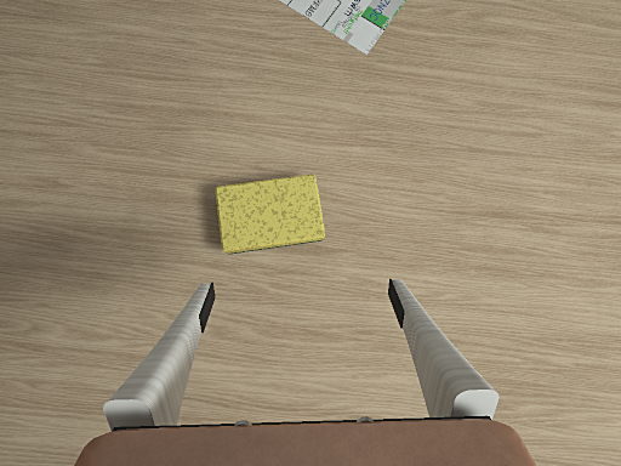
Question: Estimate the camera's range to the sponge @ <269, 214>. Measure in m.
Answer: 0.32 m

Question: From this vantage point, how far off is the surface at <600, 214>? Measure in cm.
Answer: 36 cm

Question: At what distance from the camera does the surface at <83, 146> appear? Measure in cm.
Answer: 35 cm

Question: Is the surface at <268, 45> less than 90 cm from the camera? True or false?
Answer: True

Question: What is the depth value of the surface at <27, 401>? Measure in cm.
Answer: 31 cm

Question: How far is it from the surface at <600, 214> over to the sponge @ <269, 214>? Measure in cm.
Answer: 33 cm

